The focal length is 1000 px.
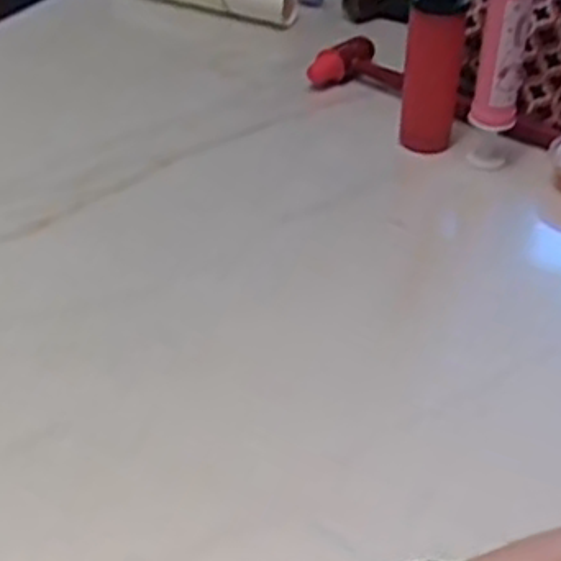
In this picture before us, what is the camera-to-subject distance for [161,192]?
0.764 m

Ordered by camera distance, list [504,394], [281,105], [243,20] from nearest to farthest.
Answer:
1. [504,394]
2. [281,105]
3. [243,20]

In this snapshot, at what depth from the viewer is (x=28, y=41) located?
3.446 feet

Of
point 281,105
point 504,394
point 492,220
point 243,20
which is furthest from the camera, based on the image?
point 243,20

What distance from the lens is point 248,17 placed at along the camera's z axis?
1062 millimetres

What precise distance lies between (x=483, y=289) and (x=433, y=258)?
0.140 feet

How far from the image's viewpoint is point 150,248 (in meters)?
0.709

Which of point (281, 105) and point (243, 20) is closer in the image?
point (281, 105)

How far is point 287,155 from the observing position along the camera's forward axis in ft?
2.674

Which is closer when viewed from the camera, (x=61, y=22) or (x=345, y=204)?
(x=345, y=204)

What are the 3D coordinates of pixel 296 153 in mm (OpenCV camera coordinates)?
(13, -103, 821)

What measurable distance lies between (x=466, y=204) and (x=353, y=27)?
36.3cm

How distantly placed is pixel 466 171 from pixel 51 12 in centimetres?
51.1

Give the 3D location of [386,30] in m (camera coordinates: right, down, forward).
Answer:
(0.109, -0.257, 1.037)

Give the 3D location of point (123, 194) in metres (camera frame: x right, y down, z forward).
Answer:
(-0.119, -0.065, 0.772)

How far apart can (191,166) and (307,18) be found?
13.91 inches

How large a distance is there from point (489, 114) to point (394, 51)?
20.5cm

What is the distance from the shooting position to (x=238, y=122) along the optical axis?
0.941 m

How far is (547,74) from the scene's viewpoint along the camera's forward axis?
0.871 metres

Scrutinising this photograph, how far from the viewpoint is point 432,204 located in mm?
776

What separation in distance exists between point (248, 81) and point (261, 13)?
0.440 ft

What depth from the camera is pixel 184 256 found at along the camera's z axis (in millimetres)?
709

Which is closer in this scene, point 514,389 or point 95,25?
point 514,389
